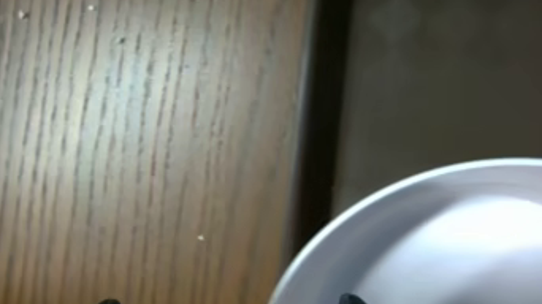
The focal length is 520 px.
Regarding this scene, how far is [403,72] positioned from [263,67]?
44 mm

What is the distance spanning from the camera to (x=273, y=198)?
17.3 centimetres

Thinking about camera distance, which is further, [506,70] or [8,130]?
[8,130]

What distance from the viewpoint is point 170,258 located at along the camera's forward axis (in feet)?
0.59

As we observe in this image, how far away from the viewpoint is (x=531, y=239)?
15.6 centimetres

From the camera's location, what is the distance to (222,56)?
175mm

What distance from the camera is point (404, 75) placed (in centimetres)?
16.5

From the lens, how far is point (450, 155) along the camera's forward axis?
0.537ft

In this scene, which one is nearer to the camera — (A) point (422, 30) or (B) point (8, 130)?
(A) point (422, 30)

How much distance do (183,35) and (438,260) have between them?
110mm

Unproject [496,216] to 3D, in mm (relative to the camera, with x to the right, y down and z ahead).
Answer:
(65, 19, 157)

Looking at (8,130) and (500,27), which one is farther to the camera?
(8,130)

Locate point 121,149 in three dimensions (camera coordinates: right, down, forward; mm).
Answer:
(-54, -1, 181)

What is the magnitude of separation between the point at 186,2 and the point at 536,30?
11.0cm

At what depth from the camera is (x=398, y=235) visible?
16.1 cm

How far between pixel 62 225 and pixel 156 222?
38 millimetres

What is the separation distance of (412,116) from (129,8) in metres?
0.10

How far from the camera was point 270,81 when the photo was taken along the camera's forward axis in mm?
172

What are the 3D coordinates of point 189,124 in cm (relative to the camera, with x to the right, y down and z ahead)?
(-2.9, -1.0, 17.7)

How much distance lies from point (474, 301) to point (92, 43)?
0.15 meters

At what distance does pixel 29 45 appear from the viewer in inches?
7.33
